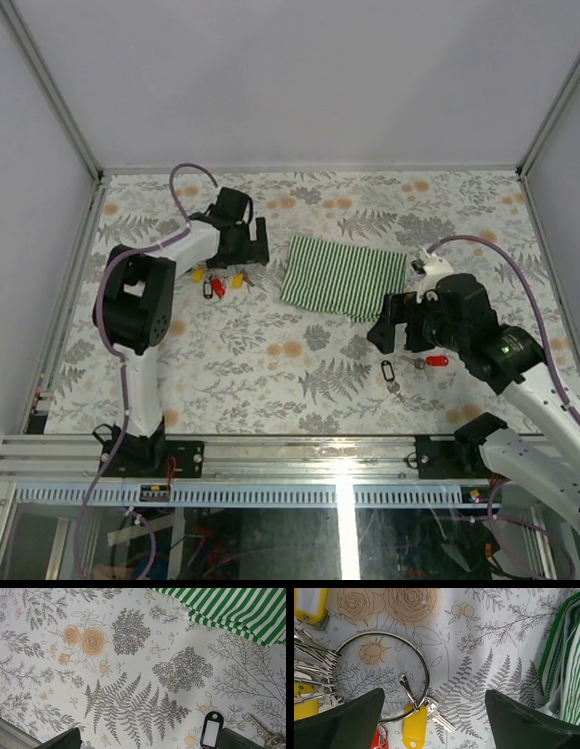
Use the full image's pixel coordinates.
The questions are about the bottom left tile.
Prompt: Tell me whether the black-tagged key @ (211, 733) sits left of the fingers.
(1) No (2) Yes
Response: (1) No

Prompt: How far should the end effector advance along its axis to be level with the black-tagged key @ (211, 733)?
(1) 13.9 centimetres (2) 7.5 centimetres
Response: (2) 7.5 centimetres

